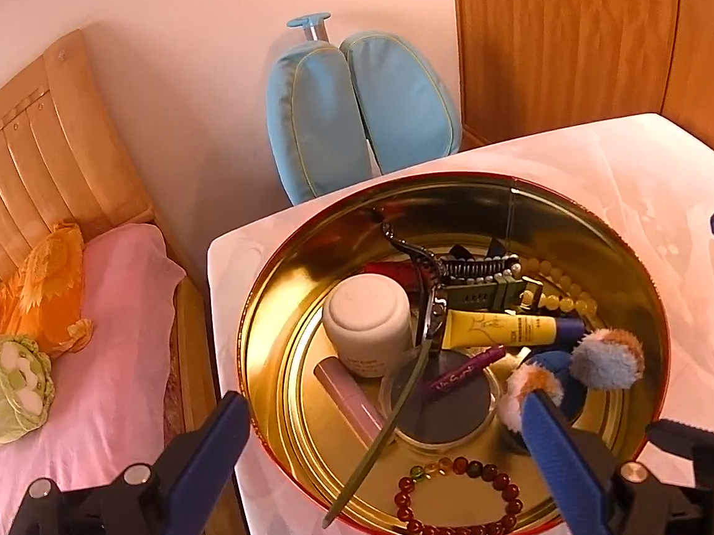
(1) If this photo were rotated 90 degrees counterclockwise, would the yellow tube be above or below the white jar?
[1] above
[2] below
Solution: [1] above
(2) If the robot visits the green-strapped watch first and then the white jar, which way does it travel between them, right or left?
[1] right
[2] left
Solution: [2] left
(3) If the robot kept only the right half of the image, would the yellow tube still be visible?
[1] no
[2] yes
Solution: [2] yes
